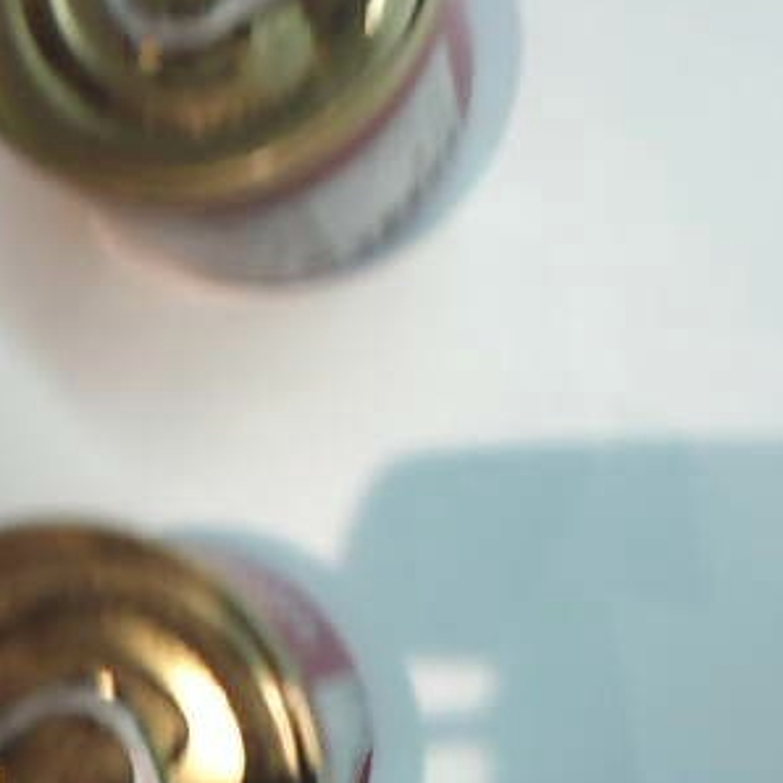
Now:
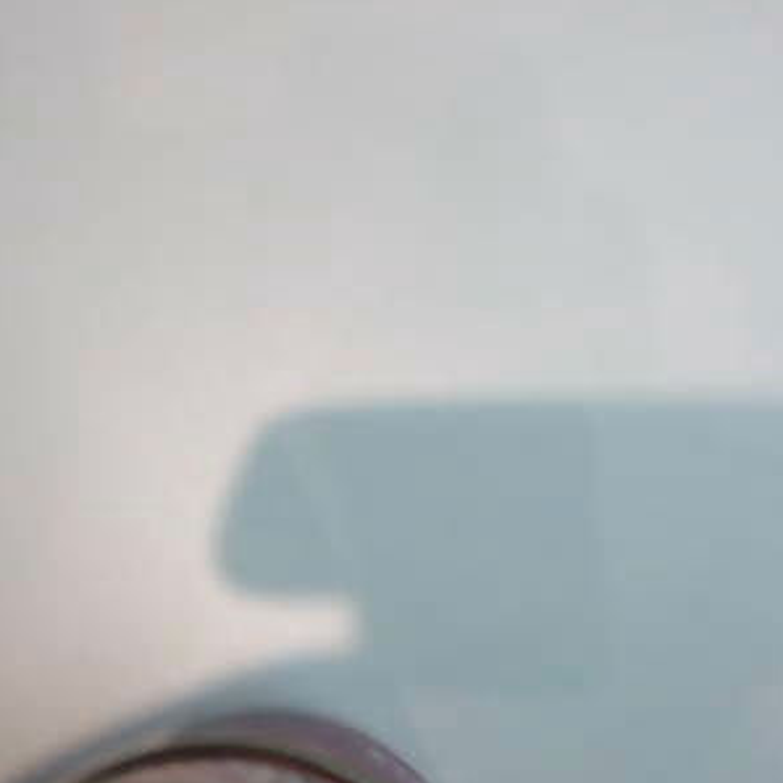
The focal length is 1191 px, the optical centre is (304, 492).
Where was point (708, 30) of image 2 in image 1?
out of view
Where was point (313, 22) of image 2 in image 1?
out of view
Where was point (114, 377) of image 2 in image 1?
out of view
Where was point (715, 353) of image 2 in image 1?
out of view
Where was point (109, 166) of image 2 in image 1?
out of view
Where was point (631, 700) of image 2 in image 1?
out of view
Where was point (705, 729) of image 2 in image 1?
out of view
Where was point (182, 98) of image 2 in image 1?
out of view
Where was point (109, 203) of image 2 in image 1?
out of view
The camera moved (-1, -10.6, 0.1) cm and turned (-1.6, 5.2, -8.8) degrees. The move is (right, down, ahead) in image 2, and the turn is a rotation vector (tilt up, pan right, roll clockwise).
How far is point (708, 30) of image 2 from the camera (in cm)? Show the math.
Same point in image 1: out of view, so can't triangulate
Depth by eye ≈ 15.2 cm
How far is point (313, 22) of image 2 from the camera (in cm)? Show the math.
Same point in image 1: out of view, so can't triangulate
Depth by eye ≈ 15.8 cm
